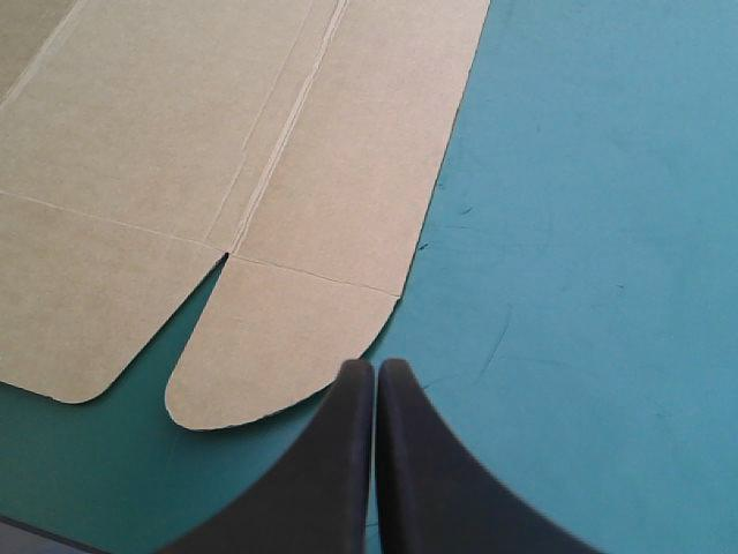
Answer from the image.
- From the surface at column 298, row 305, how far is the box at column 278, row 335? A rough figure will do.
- I'd say 2 centimeters.
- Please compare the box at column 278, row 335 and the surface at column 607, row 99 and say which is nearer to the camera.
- It looks like the box at column 278, row 335 is nearer.
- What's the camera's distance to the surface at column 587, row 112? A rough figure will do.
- I'd estimate 35 centimeters.
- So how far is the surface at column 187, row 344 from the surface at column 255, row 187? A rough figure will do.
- Around 10 centimeters, point to point.
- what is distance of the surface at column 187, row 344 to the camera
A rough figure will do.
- Approximately 29 centimeters.
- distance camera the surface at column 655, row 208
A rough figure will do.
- Depth: 31 centimeters.
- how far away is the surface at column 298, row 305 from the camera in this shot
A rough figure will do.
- It's 29 centimeters away.
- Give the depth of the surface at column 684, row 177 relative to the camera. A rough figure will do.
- Around 32 centimeters.
